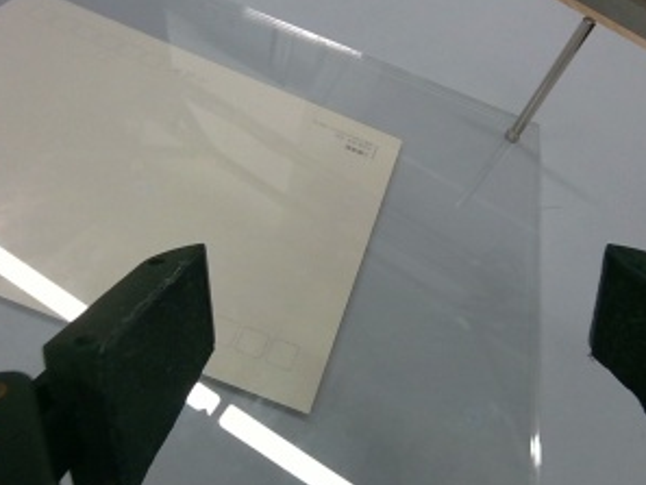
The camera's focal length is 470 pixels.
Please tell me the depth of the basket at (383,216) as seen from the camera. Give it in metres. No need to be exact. The camera can't see the basket from here.
